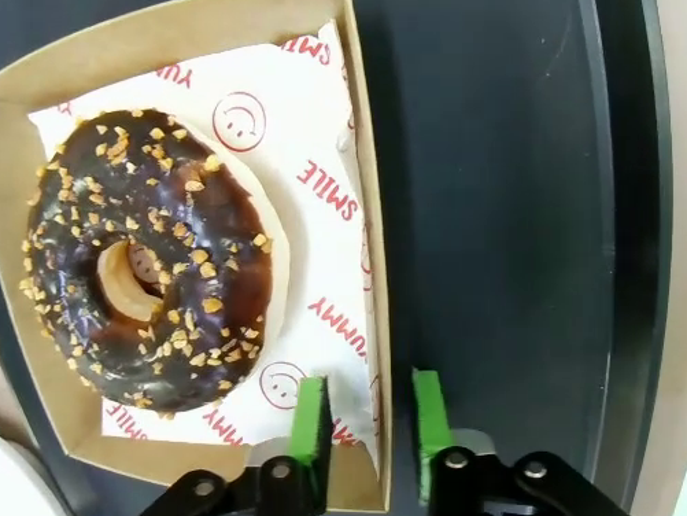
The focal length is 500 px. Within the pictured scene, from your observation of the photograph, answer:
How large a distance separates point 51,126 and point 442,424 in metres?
0.15

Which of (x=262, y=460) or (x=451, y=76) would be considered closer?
(x=262, y=460)

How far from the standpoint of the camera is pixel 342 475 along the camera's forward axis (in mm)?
156

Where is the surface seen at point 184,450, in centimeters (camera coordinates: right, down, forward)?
(-5.9, 7.2, 16.9)

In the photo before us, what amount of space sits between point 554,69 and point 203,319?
11.9 cm

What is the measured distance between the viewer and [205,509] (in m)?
0.09

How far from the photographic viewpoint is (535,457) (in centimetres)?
9.7

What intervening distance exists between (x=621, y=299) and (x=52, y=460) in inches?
10.71

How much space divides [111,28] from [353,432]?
0.479 feet

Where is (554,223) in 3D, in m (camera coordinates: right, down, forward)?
(0.063, -0.010, 0.140)

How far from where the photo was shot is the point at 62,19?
153mm

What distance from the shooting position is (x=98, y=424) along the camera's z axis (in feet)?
0.58

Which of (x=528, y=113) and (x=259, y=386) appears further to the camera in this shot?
(x=259, y=386)

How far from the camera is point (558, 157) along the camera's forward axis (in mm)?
134

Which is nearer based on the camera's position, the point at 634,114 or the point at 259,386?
the point at 634,114

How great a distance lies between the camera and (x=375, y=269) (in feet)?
0.43

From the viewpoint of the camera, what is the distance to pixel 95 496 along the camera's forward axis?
0.23 metres

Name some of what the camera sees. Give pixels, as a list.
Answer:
- chocolate donut [148,261]
